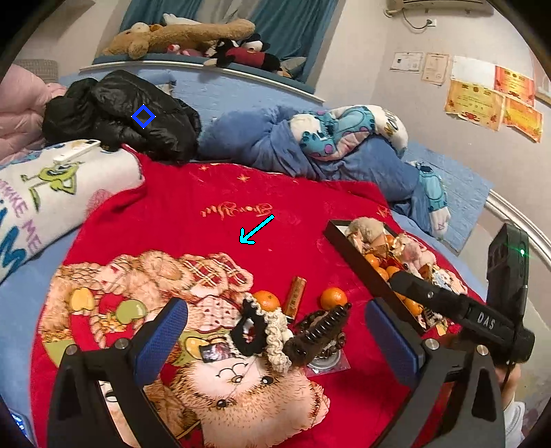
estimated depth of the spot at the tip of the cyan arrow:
37 centimetres
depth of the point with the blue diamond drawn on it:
48 centimetres
